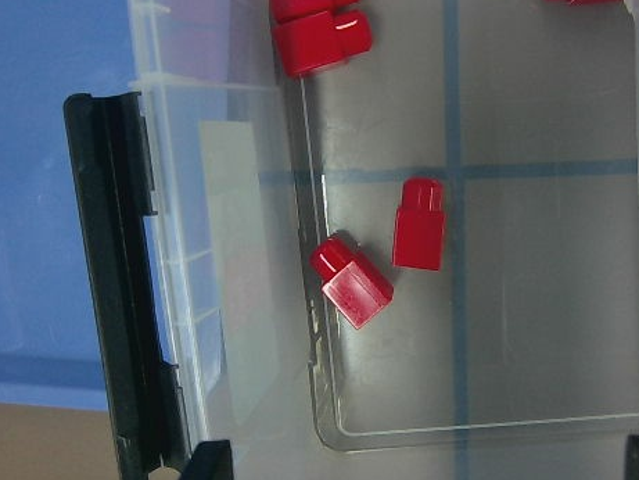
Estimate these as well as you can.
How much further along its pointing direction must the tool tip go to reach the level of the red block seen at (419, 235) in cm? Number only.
24.8
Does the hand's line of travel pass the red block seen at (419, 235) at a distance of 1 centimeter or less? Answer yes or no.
No.
